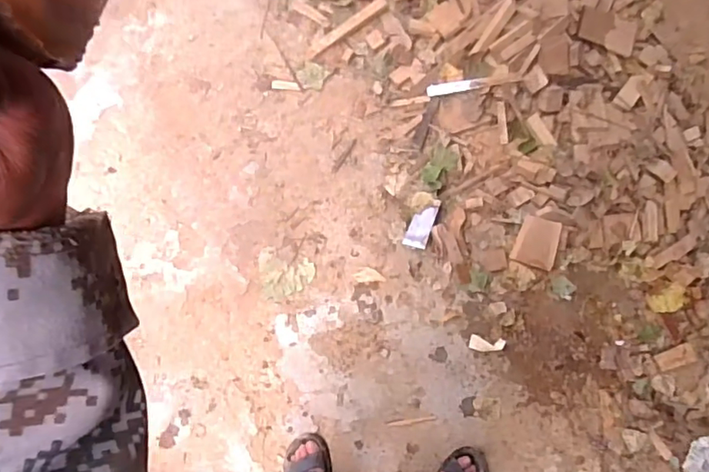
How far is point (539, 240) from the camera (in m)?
1.407
